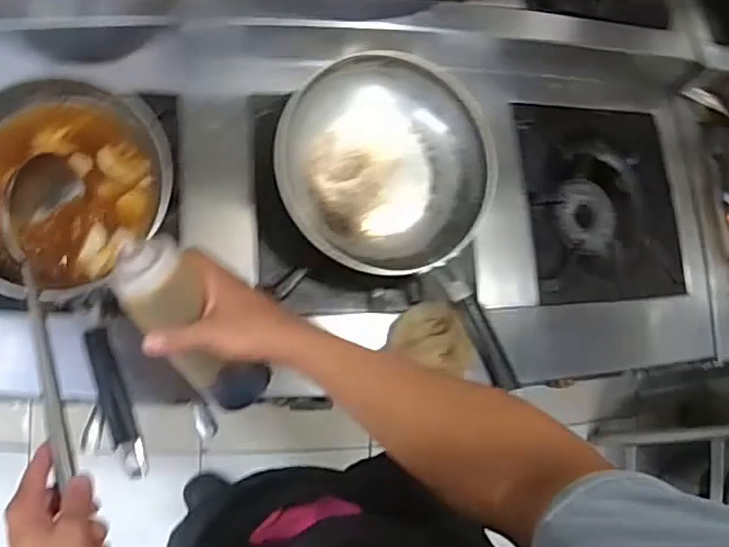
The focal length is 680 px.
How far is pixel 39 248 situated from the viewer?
722 millimetres

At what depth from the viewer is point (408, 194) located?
0.907 metres

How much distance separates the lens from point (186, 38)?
36.21 inches

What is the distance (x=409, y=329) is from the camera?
2.787 ft

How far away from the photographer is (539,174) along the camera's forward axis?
96.3cm

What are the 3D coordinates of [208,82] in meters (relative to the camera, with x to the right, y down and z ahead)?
(-0.226, -0.285, 0.958)

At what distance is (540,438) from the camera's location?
0.455 metres

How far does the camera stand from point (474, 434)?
0.474 m

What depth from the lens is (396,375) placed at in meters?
0.520

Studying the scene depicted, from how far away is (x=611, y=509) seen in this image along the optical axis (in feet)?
1.153
